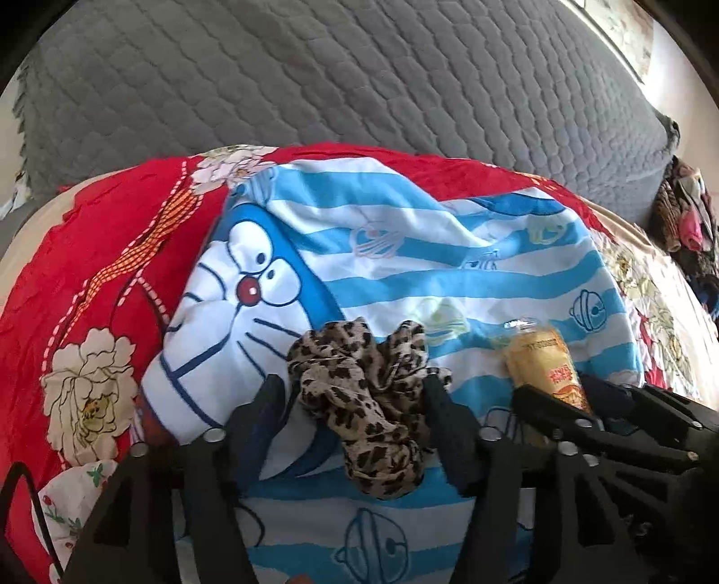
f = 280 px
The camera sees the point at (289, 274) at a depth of 17.5 centimeters.
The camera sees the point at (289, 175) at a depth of 14.4 centimeters.
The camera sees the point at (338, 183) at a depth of 14.8 centimeters.
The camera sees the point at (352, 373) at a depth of 9.8 centimeters.
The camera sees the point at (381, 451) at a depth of 7.8 centimeters.
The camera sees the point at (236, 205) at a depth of 14.6 centimeters.
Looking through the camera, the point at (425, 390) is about 10.0 centimeters away.
